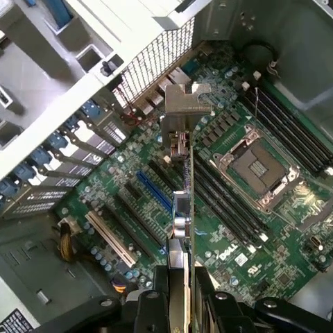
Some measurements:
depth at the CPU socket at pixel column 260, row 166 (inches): 13.8
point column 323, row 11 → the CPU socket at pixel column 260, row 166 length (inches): 7.2
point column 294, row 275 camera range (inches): 13.1
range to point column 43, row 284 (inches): 9.4
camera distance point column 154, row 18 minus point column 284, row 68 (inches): -4.4
